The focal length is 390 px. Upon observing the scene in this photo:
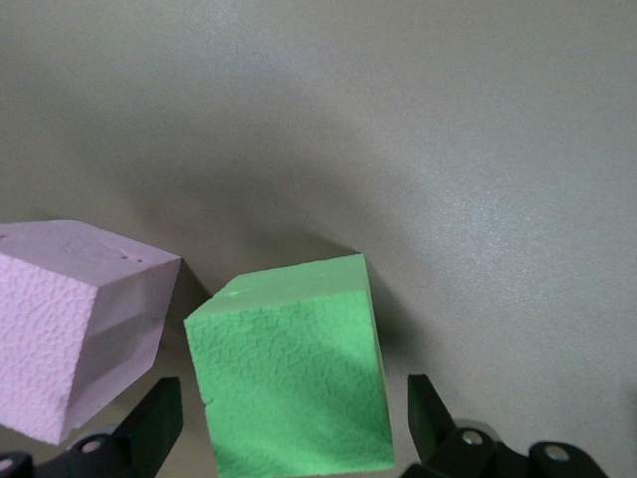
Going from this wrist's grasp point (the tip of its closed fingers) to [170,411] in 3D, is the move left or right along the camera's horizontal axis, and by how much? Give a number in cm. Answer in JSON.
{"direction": "left", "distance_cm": 4.3}

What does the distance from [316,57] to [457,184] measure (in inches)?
3.23

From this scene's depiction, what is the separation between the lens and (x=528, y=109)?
0.16 metres

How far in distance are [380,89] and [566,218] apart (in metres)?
0.10

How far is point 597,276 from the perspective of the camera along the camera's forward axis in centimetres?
16.4

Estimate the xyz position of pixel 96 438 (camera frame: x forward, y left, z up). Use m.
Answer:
(0.105, 0.062, -0.054)

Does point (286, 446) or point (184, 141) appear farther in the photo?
point (184, 141)

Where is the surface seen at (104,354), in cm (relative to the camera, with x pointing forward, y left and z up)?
(13.9, 7.9, -4.1)

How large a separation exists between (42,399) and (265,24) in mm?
167

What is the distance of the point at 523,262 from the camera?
6.56 inches

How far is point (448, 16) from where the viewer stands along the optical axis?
0.16m

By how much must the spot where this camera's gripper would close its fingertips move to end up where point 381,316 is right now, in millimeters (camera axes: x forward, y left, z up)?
(13, -39, 25)

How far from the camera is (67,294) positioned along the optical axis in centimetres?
12.3

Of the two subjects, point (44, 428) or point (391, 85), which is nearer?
point (44, 428)

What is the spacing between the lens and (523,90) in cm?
15.8

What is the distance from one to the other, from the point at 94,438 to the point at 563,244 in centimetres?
18.4

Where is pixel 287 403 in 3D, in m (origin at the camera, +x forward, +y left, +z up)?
(0.117, 0.010, -0.050)

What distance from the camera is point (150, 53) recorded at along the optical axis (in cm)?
17.3

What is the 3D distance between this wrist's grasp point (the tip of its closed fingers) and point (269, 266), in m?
0.05

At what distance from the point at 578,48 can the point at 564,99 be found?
2.0cm

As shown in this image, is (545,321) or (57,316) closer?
(57,316)

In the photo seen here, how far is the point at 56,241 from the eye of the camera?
0.496ft

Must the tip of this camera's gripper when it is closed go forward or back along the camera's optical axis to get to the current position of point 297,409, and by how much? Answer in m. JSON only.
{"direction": "back", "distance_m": 0.047}

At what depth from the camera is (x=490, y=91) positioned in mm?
160

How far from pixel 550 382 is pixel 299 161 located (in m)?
0.15
